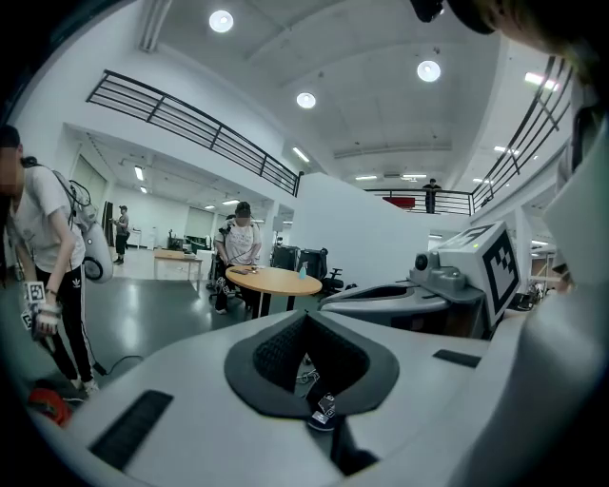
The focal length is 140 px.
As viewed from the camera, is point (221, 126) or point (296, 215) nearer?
point (221, 126)

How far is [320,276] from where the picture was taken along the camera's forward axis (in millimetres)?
3255

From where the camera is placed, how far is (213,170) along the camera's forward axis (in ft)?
8.893

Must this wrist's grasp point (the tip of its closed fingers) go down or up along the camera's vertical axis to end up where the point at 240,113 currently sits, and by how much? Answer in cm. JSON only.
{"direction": "up", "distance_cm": 352.8}

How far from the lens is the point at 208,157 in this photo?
256.1 cm

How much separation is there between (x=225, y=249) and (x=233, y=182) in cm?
205.5

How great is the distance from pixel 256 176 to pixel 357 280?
3804 mm

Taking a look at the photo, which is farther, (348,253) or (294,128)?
(294,128)

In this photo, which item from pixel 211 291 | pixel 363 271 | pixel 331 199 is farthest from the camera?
pixel 331 199

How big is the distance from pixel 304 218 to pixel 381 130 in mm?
4507

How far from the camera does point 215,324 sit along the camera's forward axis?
4.718 feet

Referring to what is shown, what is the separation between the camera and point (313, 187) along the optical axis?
4.542m

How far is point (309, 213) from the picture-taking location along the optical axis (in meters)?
4.435

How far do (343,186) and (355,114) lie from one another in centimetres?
284.2

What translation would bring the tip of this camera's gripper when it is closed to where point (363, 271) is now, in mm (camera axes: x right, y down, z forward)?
(1432, 717, 3219)

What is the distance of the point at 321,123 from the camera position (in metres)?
4.487

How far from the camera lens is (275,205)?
4286 millimetres

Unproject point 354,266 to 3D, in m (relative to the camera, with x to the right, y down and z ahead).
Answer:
(1.256, 0.667, 3.446)

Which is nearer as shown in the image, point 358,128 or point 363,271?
point 363,271

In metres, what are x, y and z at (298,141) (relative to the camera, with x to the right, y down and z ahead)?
(-0.215, -3.731, 4.796)

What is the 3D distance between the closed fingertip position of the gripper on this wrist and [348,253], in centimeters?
365.4

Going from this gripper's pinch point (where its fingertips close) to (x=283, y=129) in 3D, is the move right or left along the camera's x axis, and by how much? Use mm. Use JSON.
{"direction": "left", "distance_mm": 735}

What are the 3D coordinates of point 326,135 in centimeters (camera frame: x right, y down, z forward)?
(93.1, -428.0, 508.6)

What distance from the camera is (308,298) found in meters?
2.964

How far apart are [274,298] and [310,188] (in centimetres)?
351.8

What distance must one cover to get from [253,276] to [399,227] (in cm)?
335.0

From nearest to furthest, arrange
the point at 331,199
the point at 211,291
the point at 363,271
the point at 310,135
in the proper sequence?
1. the point at 211,291
2. the point at 363,271
3. the point at 331,199
4. the point at 310,135
